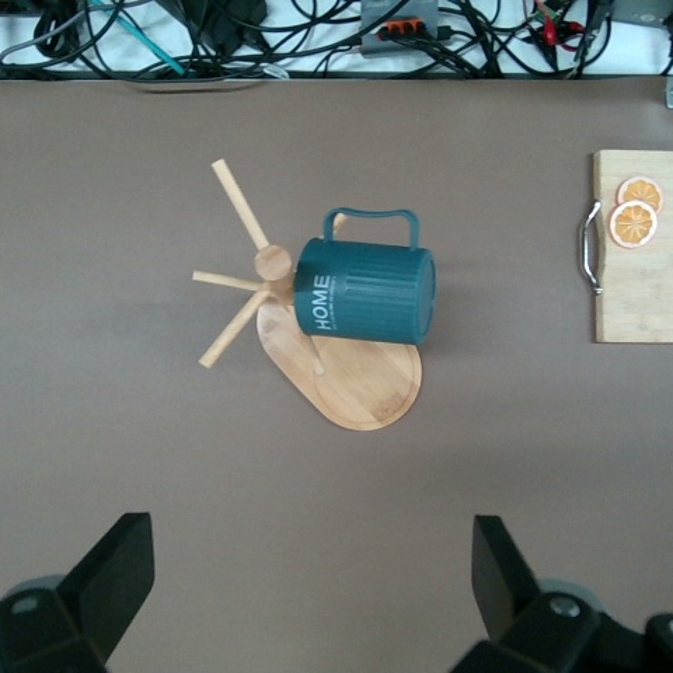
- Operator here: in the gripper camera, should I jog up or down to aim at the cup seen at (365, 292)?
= up
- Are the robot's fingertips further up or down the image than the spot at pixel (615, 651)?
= Up.
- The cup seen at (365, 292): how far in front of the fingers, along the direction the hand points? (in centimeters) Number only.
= 25
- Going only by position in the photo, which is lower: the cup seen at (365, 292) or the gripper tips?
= The gripper tips.
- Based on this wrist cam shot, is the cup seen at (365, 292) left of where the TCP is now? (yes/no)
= No.
